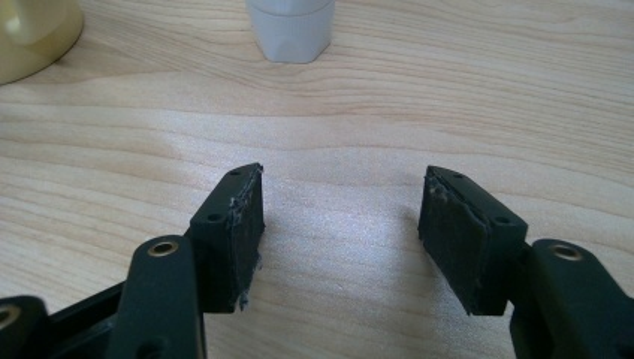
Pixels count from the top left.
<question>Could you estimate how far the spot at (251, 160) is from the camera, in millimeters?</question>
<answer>I'd estimate 122 mm.</answer>
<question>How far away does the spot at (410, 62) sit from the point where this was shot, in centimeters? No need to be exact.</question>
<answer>The spot at (410, 62) sits about 15 cm away.</answer>
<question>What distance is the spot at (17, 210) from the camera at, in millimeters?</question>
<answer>The camera is 112 mm from the spot at (17, 210).</answer>
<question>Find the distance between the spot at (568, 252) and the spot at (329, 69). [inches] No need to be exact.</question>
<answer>That's roughly 4 in.</answer>
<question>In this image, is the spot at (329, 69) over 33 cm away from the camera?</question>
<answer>nope</answer>
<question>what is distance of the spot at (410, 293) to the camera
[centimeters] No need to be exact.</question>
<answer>Approximately 10 cm.</answer>
